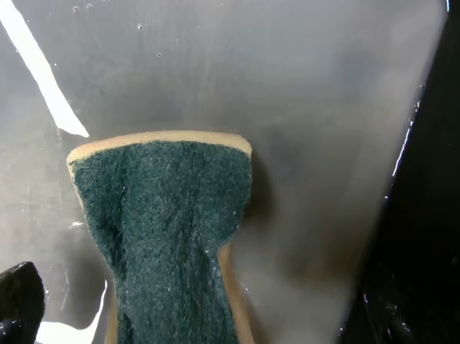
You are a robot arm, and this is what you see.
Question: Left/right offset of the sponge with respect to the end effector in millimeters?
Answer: left: 10 mm

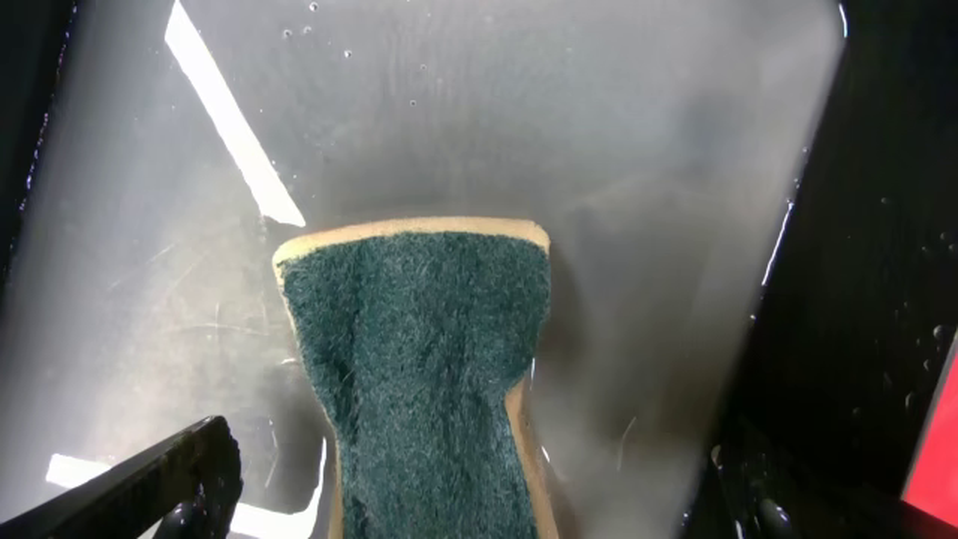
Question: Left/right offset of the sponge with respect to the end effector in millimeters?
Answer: left: 10 mm

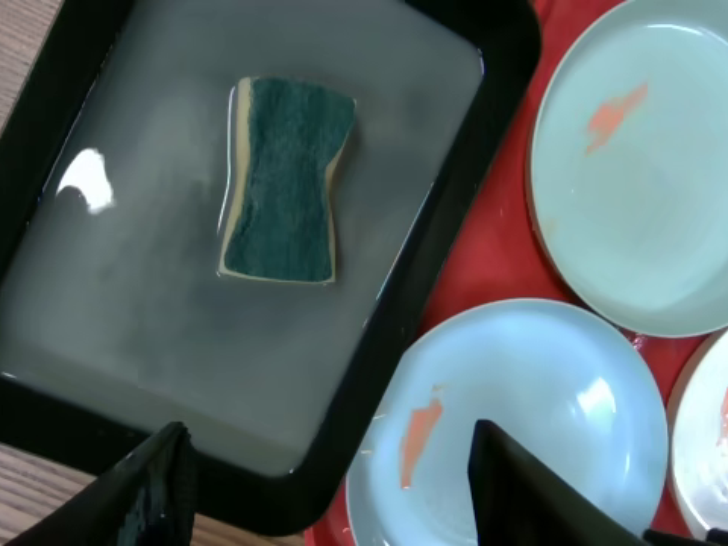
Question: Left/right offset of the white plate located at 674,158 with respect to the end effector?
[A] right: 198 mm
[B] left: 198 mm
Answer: A

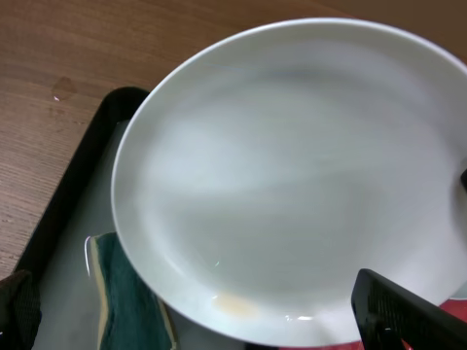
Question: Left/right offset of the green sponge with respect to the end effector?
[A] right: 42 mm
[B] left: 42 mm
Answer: B

